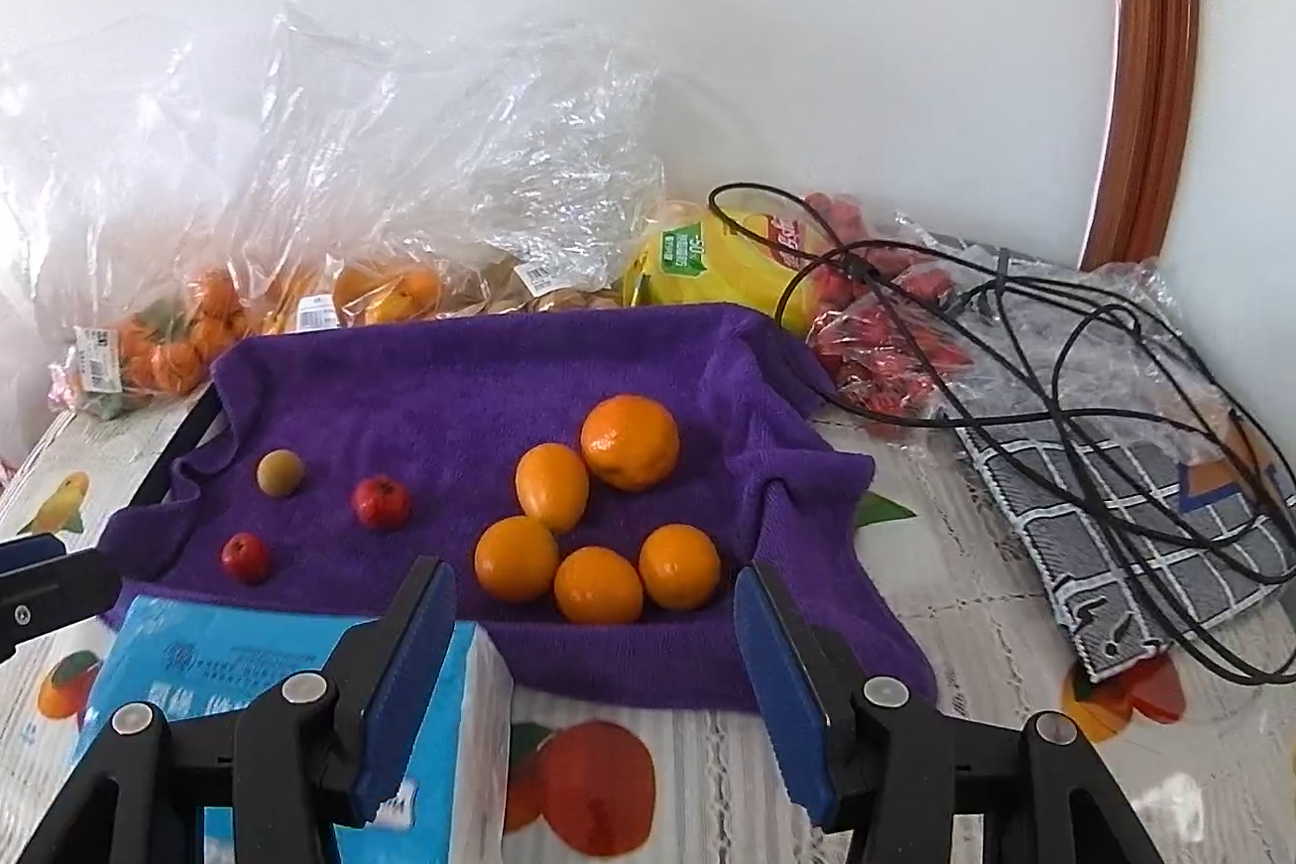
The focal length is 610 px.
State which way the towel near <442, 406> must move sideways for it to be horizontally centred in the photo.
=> Right
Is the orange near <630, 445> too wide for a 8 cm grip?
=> Nope
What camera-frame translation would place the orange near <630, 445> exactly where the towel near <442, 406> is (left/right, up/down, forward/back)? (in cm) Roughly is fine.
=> 10 cm left, 2 cm up, 8 cm forward
